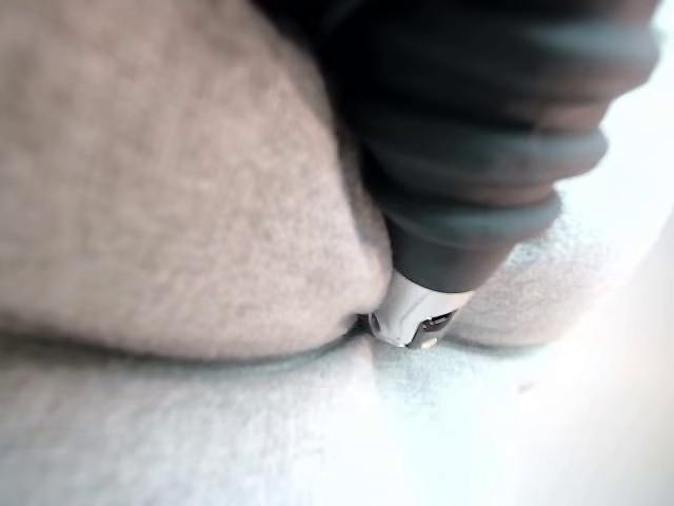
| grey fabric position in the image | <159, 179> |
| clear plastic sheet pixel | not in view |
